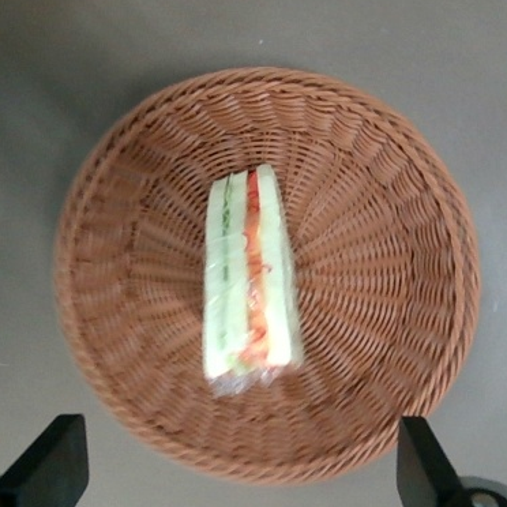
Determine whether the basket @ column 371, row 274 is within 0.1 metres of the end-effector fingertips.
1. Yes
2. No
2
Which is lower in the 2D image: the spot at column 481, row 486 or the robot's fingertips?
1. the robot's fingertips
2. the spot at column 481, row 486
2
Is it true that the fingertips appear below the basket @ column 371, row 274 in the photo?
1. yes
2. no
1
